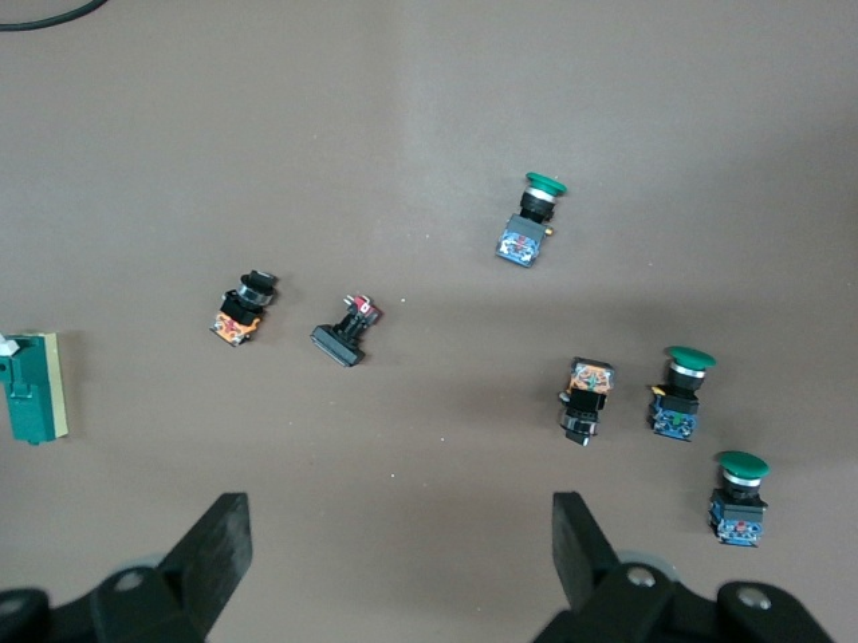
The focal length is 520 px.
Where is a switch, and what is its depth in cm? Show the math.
Pixel: (32, 389)
Edge pixels: (26, 334), (39, 443)
Size in the image = √((39 − 26)² + (443 − 334)²) = 110 px
Physical size ≈ 12.4 cm
Depth = focal length × physical size / size in the image = 520 × 12.4 / 110 = 58.6 cm
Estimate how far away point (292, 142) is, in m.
0.50
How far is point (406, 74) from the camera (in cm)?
47.5
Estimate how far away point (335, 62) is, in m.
0.48
